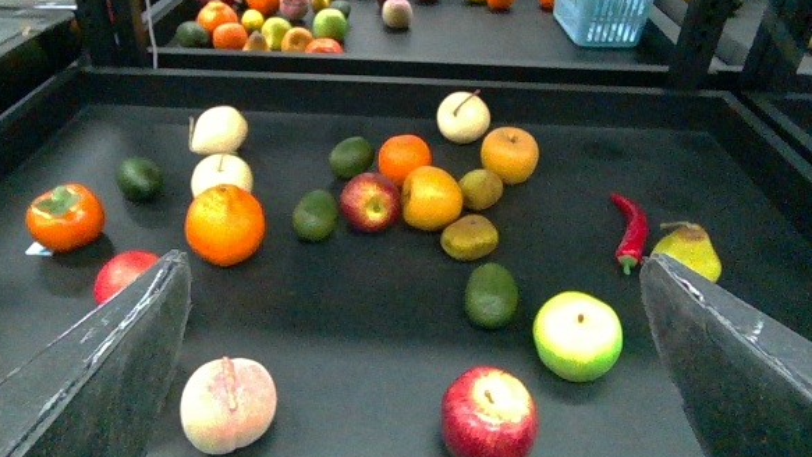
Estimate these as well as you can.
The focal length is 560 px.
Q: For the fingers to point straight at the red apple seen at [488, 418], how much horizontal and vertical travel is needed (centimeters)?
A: Move 9.1 cm right and 35.0 cm down.
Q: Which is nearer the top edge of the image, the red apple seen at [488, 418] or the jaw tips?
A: The jaw tips are nearer the top of the image than the red apple seen at [488, 418].
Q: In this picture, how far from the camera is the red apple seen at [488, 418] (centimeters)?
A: Depth: 45.4 cm.
